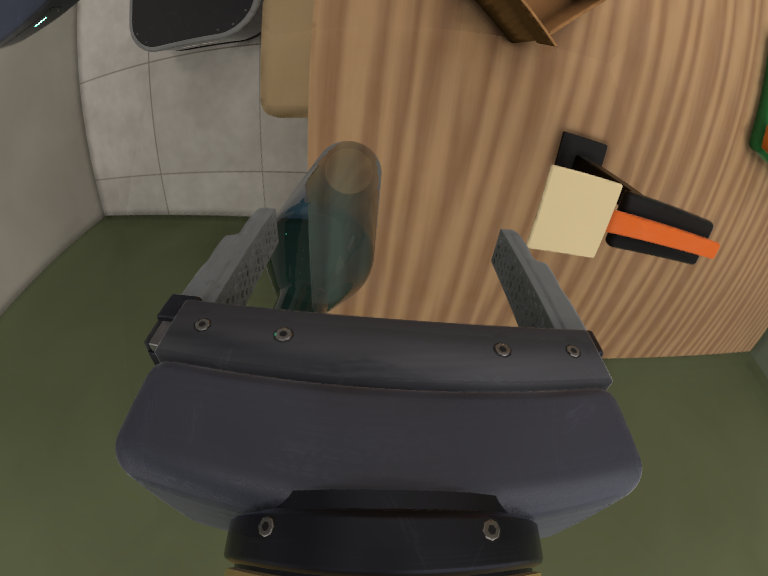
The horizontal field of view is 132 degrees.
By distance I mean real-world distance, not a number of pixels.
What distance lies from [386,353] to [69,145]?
1772 millimetres

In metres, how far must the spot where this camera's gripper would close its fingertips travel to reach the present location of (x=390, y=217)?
0.38

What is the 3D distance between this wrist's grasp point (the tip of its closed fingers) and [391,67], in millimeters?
353

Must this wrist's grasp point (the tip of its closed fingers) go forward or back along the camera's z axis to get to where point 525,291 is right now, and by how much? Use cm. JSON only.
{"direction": "back", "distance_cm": 3.6}

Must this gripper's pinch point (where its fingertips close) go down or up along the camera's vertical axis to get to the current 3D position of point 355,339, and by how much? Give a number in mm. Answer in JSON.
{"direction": "down", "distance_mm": 38}

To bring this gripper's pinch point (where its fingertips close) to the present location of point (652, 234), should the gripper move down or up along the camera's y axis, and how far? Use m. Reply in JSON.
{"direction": "up", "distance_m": 0.026}

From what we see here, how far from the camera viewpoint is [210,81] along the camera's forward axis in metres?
0.95

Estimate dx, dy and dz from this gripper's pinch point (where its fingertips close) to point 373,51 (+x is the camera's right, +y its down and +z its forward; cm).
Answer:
(-1.6, -29.2, 20.9)

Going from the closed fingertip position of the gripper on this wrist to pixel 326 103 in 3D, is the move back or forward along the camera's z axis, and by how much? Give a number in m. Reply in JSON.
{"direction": "forward", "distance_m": 0.255}

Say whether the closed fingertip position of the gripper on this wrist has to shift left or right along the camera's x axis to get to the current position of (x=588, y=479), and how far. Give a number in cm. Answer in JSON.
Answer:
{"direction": "right", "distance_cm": 3.6}

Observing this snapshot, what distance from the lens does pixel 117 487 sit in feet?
1.36

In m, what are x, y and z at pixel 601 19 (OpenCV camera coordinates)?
(0.322, -0.398, 0.301)

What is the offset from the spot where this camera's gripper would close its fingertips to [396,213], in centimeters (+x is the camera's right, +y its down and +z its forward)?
(1.8, -9.2, 36.1)

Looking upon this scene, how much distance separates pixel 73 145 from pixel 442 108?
1633mm

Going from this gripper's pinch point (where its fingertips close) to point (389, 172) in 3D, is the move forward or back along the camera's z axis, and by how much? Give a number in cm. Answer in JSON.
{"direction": "forward", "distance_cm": 31.9}

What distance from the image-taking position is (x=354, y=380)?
0.06 meters

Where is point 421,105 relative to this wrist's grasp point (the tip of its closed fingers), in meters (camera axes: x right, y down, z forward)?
(0.051, -0.229, 0.255)

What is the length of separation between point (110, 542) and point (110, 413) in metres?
0.30

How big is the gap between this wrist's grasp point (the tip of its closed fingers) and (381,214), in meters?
0.37

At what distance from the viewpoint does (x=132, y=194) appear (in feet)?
3.98
